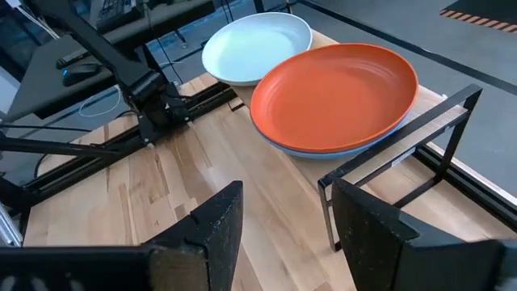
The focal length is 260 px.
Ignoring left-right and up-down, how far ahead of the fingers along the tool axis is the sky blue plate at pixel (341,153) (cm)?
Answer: The sky blue plate at pixel (341,153): 14.8cm.
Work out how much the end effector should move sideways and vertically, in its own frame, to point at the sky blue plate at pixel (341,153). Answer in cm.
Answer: It's 6.7cm to the right and 4.4cm down.
